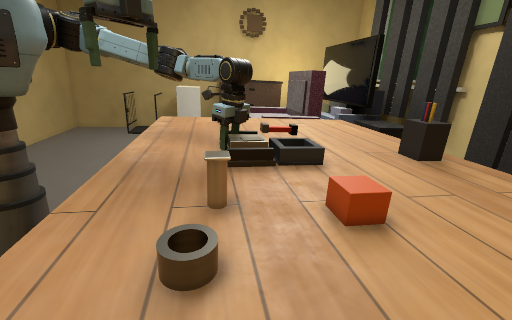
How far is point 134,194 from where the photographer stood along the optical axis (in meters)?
0.485

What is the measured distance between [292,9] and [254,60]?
117.7 centimetres

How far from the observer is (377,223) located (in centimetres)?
42.1

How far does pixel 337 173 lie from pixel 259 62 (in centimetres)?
476.5

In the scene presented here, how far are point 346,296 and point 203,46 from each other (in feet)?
16.757

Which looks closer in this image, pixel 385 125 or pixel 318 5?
pixel 385 125

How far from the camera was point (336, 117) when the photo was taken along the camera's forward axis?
349.0 cm

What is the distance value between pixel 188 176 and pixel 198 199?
0.123m

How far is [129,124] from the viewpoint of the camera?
14.517ft

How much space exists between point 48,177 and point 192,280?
2.930 meters

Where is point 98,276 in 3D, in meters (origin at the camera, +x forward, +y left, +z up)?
(0.287, 0.180, -0.133)

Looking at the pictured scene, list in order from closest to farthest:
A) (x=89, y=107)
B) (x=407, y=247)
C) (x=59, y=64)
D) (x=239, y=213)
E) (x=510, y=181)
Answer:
(x=407, y=247) < (x=239, y=213) < (x=510, y=181) < (x=59, y=64) < (x=89, y=107)

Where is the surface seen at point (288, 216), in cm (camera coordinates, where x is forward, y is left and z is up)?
(43.4, -5.6, -9.8)

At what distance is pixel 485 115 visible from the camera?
2.633m

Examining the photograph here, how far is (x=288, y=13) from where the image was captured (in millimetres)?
4808

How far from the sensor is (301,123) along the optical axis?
1.401 m

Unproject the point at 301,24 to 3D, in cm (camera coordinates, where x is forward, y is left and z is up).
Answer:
(491.2, -89.0, 265.1)

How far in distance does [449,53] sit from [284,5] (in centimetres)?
298.2

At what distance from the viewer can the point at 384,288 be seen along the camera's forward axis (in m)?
0.290

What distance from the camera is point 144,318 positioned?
241 millimetres

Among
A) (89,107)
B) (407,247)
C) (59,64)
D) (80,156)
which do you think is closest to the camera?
(407,247)

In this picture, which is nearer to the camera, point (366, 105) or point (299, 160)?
point (299, 160)

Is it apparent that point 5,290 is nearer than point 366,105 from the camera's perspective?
Yes
